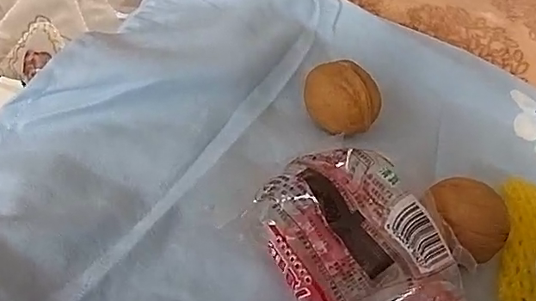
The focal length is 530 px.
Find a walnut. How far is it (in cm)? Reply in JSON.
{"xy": [469, 211], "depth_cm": 19.1}
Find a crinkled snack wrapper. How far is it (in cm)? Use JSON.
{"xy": [361, 248], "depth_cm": 17.6}
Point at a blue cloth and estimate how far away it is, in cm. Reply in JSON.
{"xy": [82, 183], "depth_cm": 17.8}
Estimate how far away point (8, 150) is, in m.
0.173
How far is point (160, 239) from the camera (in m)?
0.176
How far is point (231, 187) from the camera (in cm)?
20.2
